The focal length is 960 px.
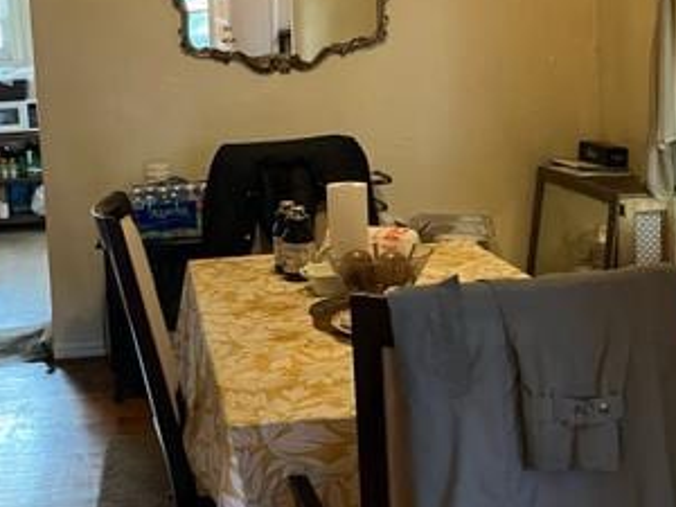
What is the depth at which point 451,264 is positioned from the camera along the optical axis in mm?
2690

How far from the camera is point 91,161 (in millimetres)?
4062

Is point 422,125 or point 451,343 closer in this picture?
point 451,343

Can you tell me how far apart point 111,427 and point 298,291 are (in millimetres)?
1357

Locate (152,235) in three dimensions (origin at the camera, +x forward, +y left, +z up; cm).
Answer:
(385, 76, 7)

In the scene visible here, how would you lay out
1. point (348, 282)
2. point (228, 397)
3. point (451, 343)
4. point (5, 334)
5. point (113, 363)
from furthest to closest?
point (5, 334) → point (113, 363) → point (348, 282) → point (228, 397) → point (451, 343)

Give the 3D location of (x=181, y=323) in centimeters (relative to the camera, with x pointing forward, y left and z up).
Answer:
(259, 43, -19)

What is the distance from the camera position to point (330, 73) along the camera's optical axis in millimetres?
4185

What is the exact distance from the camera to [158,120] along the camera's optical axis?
4.09 meters

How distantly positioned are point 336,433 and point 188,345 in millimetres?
867

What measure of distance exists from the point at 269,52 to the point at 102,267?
1193mm

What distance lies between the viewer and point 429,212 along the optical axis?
4.39 m

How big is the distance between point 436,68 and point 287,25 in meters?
0.69

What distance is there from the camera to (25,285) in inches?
218

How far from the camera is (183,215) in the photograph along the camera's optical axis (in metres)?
3.91

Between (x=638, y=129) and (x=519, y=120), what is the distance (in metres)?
0.52

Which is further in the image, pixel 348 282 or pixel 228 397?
pixel 348 282

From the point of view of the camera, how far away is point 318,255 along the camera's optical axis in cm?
267

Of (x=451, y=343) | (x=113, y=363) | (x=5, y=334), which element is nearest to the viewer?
(x=451, y=343)

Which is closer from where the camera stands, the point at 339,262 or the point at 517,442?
the point at 517,442

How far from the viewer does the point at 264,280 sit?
2.59 meters

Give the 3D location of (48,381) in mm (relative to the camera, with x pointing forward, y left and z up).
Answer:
(3944, 1206, -535)

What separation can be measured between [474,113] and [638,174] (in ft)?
2.44
